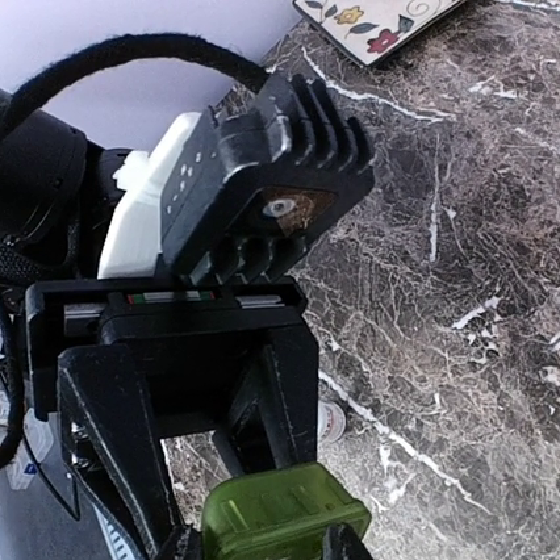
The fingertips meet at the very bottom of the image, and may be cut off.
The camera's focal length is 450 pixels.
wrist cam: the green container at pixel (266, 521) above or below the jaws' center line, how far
About 0.7 centimeters up.

